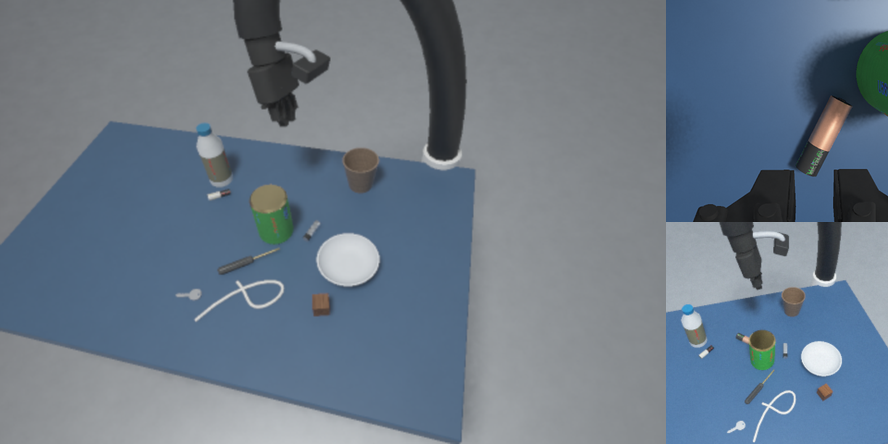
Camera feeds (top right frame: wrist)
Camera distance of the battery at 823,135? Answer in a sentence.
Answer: The battery at 823,135 sits about 31.0 centimetres away.
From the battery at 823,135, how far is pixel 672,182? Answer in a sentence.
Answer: It's about 13.9 centimetres.
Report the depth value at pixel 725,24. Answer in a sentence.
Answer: I'd say 30.5 centimetres.
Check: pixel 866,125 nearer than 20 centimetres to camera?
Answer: no
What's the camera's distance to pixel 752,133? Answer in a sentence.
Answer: It's roughly 32.7 centimetres from the lens.
